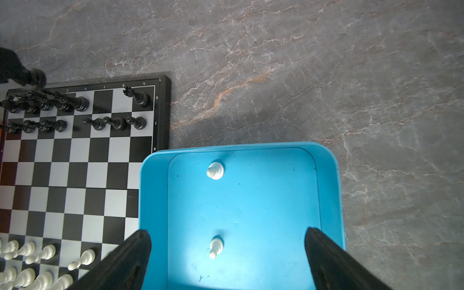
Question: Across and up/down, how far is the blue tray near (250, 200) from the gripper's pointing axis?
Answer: It's 0.031 metres to the right and 0.057 metres down in the gripper's frame.

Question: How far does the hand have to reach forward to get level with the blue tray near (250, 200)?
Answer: Roughly 0.084 metres ahead of the tips.

